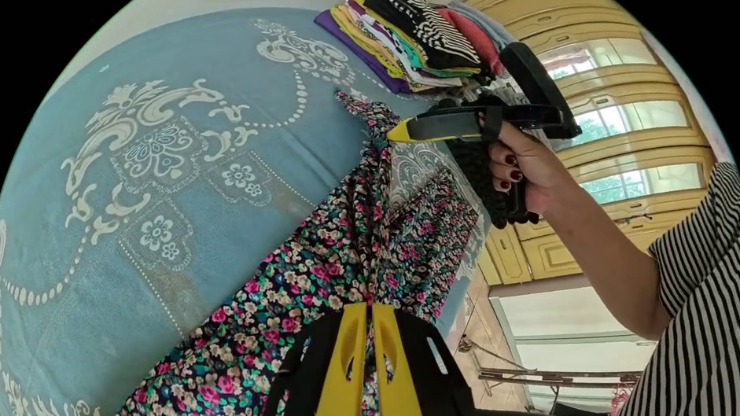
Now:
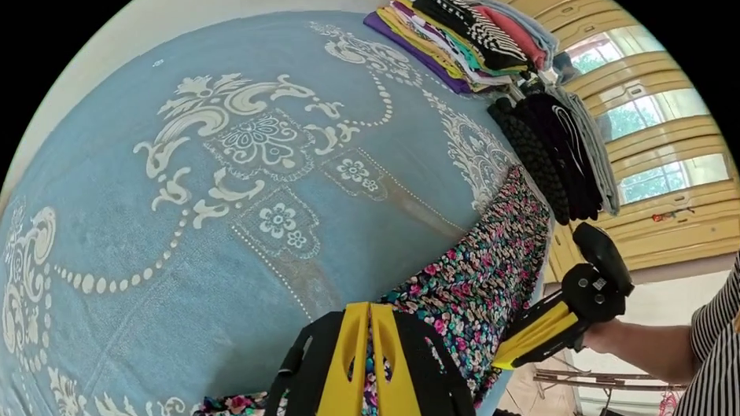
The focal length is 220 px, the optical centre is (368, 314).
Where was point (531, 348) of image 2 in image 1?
moved
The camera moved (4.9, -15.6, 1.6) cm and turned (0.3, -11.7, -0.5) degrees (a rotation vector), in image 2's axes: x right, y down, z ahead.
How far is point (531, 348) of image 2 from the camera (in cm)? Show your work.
Match in image 1: it moved, so can't triangulate
Depth by eye ~ 21.5 cm
